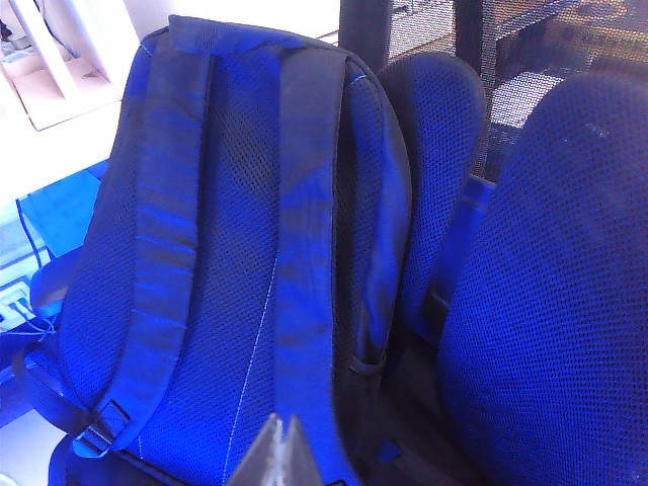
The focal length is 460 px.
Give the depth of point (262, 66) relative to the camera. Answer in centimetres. Around 38.2 cm.
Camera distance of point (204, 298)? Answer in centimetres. Its depth is about 42.9 cm.
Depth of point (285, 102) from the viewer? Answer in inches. The depth is 14.4 in.
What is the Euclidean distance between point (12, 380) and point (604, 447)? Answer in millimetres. 1407 mm
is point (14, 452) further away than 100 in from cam No
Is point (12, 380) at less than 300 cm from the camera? Yes
